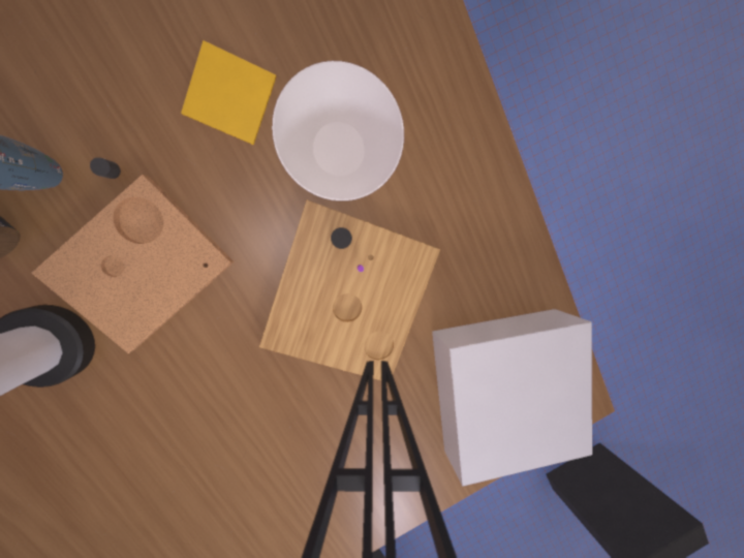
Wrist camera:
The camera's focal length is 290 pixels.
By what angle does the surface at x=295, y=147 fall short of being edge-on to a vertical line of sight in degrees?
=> 32
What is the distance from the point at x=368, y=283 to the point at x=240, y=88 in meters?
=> 0.25
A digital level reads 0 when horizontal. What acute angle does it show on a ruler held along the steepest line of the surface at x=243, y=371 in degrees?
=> 0
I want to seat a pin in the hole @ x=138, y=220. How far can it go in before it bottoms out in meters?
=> 0.01
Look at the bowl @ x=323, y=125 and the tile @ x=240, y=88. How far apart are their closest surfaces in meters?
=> 0.05
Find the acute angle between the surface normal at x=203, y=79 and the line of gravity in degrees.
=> 0
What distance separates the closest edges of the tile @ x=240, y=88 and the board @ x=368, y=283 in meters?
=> 0.08
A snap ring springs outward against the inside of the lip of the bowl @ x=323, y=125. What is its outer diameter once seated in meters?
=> 0.12
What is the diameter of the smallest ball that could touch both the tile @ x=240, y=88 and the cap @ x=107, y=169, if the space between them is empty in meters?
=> 0.09
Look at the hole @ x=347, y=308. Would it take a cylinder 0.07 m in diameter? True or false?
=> False
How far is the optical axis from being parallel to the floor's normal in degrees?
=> 12
